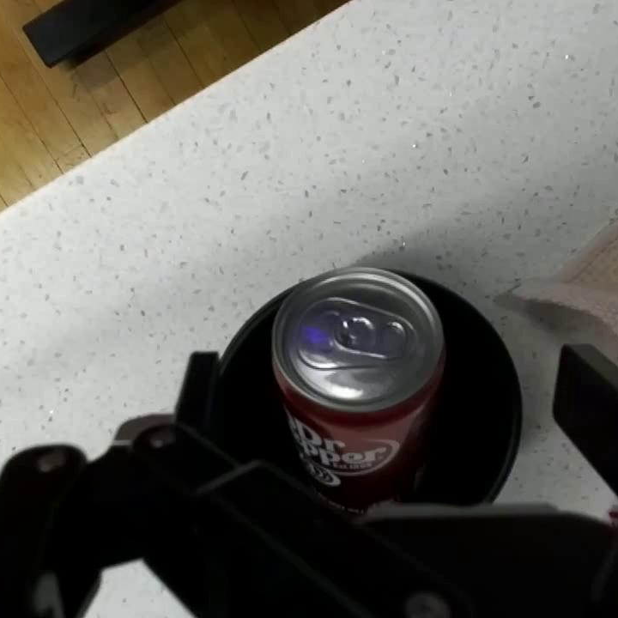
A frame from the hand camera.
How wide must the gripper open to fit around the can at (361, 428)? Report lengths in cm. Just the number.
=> 5.6
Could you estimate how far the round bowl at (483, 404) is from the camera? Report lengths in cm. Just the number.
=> 25.2
